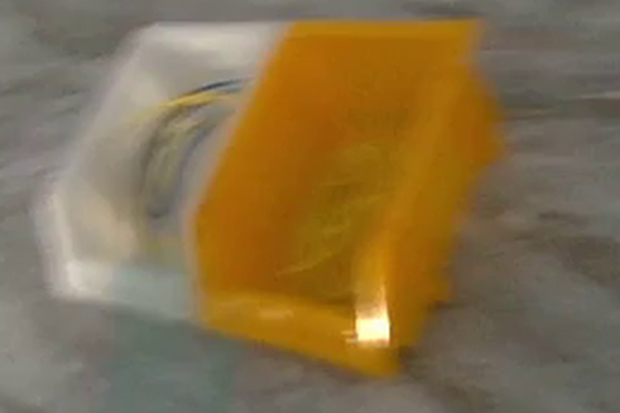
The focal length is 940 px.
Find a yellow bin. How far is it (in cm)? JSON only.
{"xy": [366, 133], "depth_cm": 56.8}
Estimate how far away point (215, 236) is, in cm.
51.4
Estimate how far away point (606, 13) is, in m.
0.536
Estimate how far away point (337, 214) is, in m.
0.541
